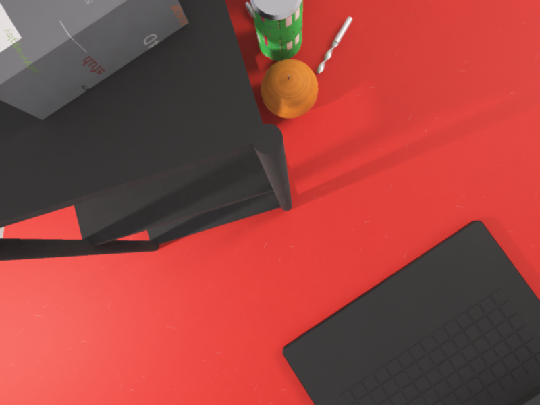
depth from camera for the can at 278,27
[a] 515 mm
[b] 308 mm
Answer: [a]
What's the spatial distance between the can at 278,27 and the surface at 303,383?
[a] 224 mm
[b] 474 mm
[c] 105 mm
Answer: [b]
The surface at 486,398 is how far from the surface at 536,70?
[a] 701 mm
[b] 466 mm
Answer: [b]
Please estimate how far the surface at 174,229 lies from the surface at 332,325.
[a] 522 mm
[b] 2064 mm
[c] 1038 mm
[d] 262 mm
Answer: [d]
